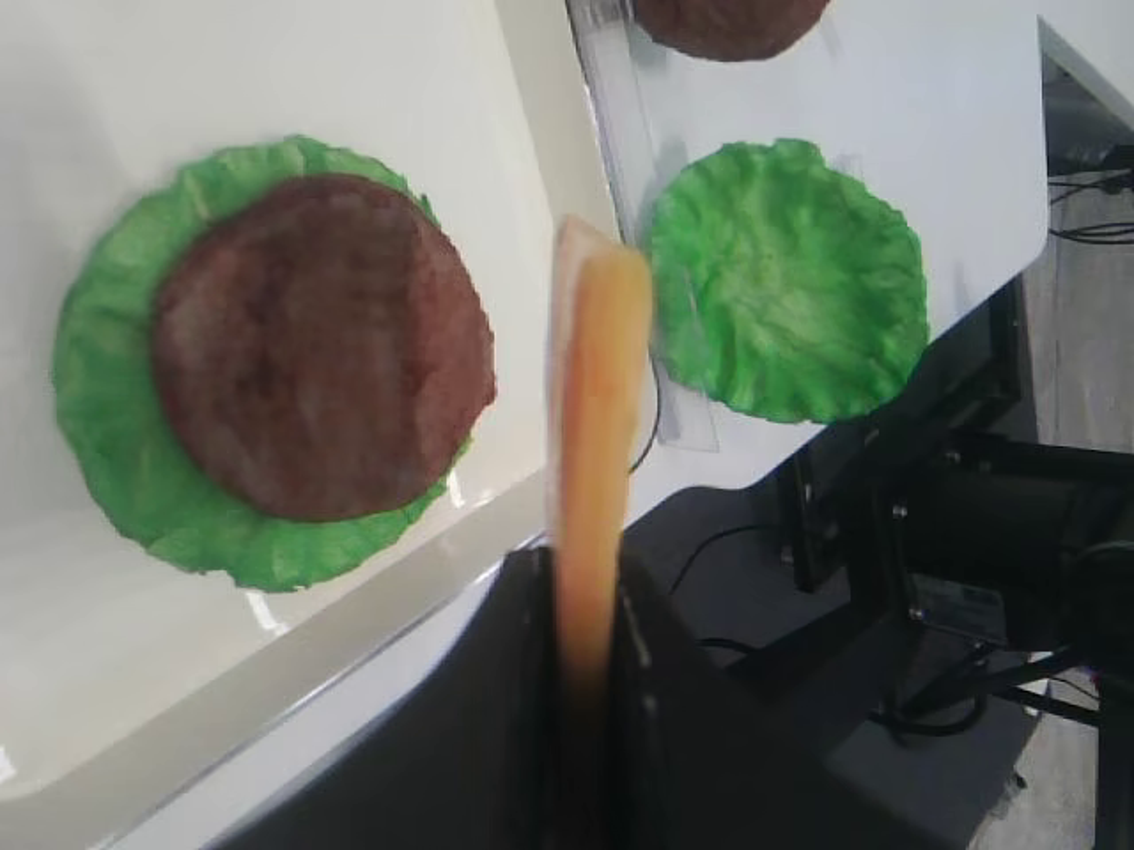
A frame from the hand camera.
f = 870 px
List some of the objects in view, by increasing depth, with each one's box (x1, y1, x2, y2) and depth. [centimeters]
1. green lettuce leaf: [53, 136, 445, 591]; 21.2 cm
2. brown meat patty: [151, 175, 496, 521]; 21.6 cm
3. white tray: [0, 0, 613, 850]; 23.4 cm
4. green lettuce leaf: [649, 140, 928, 423]; 33.6 cm

